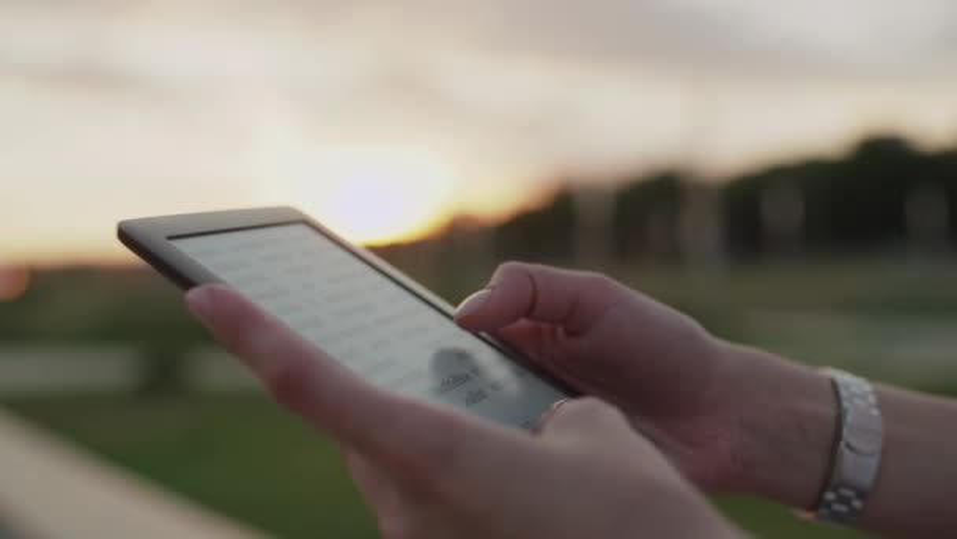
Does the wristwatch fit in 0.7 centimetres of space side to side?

Nope.

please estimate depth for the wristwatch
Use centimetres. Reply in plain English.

The depth is 72.6 centimetres.

